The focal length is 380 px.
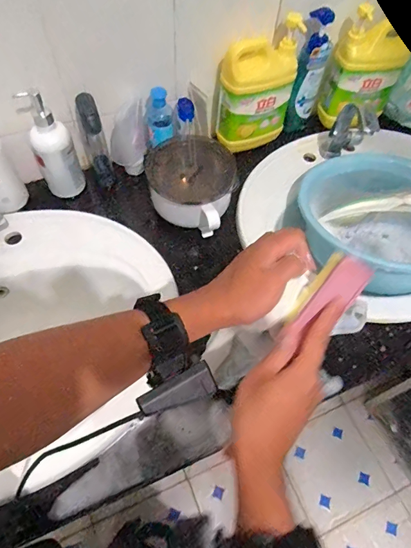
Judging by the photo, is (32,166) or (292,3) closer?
(292,3)

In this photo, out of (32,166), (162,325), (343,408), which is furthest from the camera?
(343,408)

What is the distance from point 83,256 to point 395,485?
1174 millimetres

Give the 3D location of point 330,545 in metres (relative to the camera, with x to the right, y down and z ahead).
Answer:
(0.368, 0.800, 1.112)

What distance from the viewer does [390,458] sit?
119.8 cm

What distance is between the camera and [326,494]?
3.846ft

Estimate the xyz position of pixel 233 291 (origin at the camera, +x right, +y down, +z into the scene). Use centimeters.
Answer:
(2.6, 1.6, 35.3)

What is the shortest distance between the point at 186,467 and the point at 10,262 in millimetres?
444

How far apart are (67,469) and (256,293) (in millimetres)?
370

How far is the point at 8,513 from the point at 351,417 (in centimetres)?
109.3

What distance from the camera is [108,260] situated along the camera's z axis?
2.236ft

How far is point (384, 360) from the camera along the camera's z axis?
0.609m

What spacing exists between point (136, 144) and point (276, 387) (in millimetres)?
556

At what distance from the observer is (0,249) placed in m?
0.662

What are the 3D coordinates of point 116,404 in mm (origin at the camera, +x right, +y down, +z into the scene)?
(-125, 185, 539)

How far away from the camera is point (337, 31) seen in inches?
28.31

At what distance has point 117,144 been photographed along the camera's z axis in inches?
27.56

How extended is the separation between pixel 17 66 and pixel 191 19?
12.46 inches

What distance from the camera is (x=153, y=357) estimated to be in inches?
12.91

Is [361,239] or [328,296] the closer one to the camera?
[328,296]

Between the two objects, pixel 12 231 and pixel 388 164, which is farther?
pixel 388 164

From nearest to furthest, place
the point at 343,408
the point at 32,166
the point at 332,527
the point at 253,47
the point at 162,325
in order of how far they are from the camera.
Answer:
1. the point at 162,325
2. the point at 253,47
3. the point at 32,166
4. the point at 332,527
5. the point at 343,408

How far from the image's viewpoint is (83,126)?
653mm
